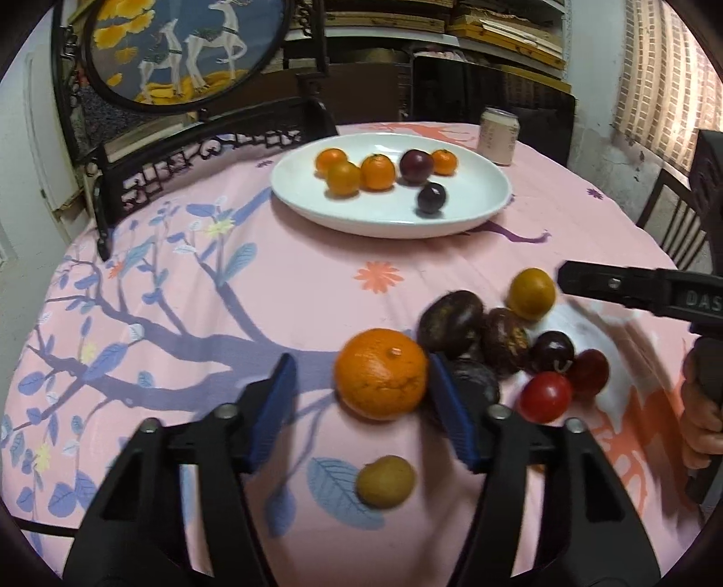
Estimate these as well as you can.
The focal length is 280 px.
Q: Which of point (286, 290) and point (181, 238) is at the front, depth-wise?
A: point (286, 290)
Q: Point (510, 194): how much farther than point (262, 319)? No need to be exact.
A: 2 in
Q: Between point (184, 399) and point (235, 314), which is further from where the shot was taken?
A: point (235, 314)
Q: Work out how far point (286, 290) is from point (510, 194). No need to be exact.
A: 9 in
